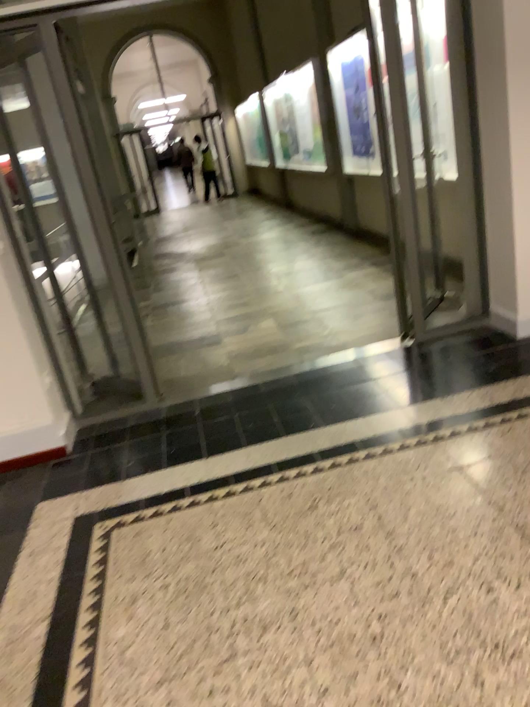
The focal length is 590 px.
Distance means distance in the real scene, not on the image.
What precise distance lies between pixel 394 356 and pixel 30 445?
85.0 inches

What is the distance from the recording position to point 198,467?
2.77 m

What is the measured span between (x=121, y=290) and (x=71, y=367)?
555mm

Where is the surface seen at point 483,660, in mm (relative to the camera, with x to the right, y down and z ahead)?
(583, 835, 1559)

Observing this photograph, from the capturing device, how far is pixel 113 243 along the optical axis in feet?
10.8

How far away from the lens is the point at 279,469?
2625mm

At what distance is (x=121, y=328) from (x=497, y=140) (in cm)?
239

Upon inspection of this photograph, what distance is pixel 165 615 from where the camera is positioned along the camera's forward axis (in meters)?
1.92

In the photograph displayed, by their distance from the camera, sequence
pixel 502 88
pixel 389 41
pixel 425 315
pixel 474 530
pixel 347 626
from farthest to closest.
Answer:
pixel 425 315 → pixel 389 41 → pixel 502 88 → pixel 474 530 → pixel 347 626

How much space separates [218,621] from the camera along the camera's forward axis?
1852mm

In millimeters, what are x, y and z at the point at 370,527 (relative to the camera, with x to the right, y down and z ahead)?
(388, 663, 2141)

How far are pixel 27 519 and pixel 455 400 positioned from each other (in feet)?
6.71

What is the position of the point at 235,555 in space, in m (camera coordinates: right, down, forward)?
(-0.11, 0.76, 2.14)

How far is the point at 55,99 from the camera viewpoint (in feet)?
9.88

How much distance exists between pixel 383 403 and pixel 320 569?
4.12 feet

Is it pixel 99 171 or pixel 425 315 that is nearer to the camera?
pixel 99 171

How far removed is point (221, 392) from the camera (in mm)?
3486

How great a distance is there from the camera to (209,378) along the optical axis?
3.92m

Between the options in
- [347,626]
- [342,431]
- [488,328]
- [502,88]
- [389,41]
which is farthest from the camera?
[488,328]

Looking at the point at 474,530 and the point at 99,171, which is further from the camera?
the point at 99,171

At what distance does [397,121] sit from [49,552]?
2.83 meters

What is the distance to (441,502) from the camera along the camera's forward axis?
2182 millimetres

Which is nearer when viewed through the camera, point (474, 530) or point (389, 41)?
point (474, 530)
